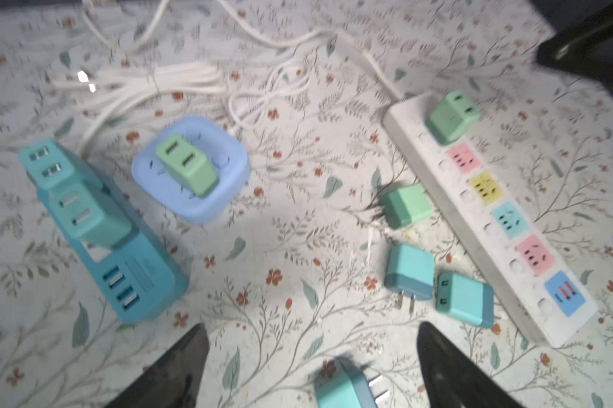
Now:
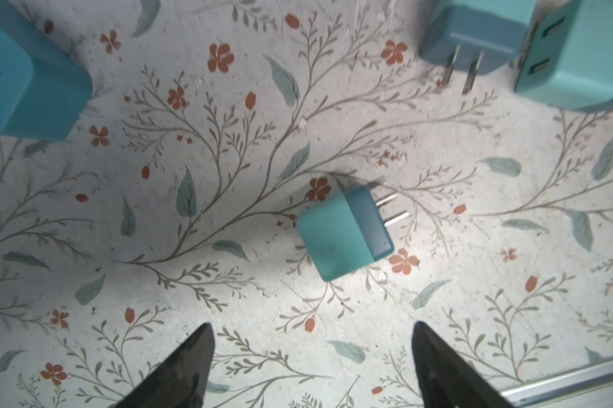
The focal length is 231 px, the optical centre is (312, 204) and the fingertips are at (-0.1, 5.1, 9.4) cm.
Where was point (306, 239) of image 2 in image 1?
out of view
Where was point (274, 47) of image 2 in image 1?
[305, 274]
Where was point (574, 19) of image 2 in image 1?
[452, 282]
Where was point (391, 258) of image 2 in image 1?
out of view
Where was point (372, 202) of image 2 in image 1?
[366, 383]
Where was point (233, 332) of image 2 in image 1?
out of view
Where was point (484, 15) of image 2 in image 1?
[412, 279]
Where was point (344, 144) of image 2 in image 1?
[344, 336]
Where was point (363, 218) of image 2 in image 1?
[362, 397]
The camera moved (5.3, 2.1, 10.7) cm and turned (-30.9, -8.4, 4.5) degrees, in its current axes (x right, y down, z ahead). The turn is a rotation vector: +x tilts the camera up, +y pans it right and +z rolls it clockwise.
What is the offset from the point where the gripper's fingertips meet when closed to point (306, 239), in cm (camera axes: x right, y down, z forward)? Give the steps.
Same point in image 1: out of view, so can't triangulate
Estimated depth ≈ 13.0 cm
Right of the camera = (x − centre x) × depth ÷ focal length = (306 − 312) × 13.0 ÷ 231 = -0.3 cm
Down from the camera = (y − centre y) × depth ÷ focal length = (239 − 204) × 13.0 ÷ 231 = 2.0 cm
From the fingertips = (right, down, depth) − fingertips = (-0.3, 2.0, 13.0) − (-0.1, 5.1, 9.4) = (-0.2, -3.1, 3.6) cm
Would the fingertips close on that exact spot? no
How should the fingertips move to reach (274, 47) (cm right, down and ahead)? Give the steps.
Same point in image 1: (305, 274)
Lens distortion: small, but non-square pixels can throw off triangulation
Estimated depth ≈ 13.9 cm
Right of the camera ≈ -2.3 cm
Down from the camera ≈ -8.9 cm
From the fingertips = (right, down, depth) − fingertips = (-2.3, -8.9, 13.9) − (-0.1, 5.1, 9.4) = (-2.2, -14.0, 4.5) cm
Would the fingertips close on that exact spot? no
